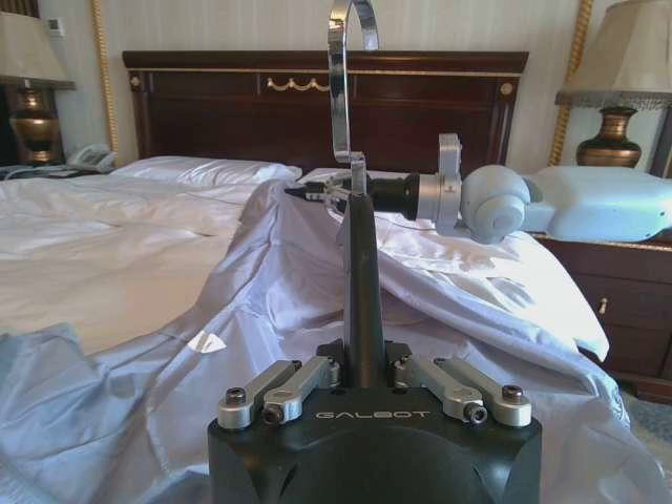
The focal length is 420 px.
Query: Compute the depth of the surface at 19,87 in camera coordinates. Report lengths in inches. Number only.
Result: 84
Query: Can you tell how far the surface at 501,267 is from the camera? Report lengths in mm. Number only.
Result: 880
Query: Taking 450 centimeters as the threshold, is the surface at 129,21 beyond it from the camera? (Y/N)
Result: N
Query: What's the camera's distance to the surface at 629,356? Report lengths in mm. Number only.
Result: 1475
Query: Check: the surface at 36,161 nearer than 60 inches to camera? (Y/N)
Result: N
